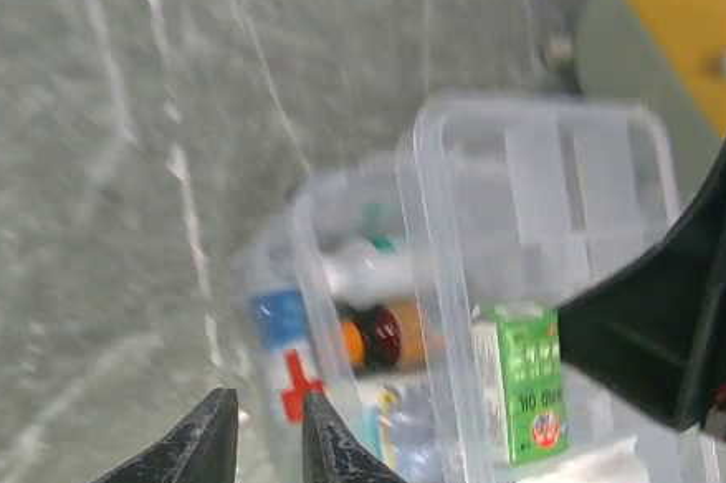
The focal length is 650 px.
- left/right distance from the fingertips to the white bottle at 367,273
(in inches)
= right: 1.7
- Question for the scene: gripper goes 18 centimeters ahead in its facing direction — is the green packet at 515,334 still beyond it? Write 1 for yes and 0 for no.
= 0
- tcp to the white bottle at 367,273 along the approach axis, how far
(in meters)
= 0.207
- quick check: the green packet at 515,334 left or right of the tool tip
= right
